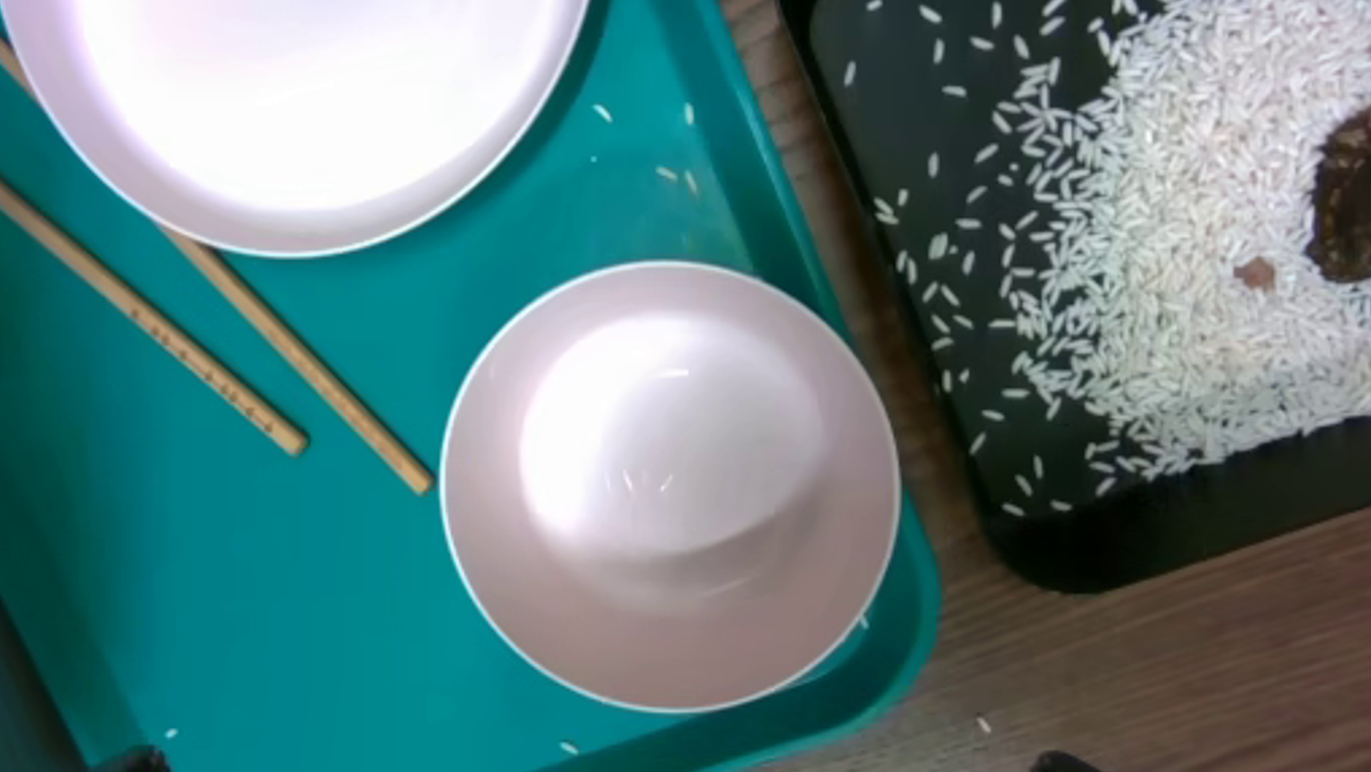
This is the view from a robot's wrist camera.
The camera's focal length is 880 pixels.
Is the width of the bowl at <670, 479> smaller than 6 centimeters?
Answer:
No.
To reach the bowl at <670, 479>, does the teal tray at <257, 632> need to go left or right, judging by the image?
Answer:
Right.
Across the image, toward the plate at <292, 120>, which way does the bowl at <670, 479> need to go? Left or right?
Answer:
Left.
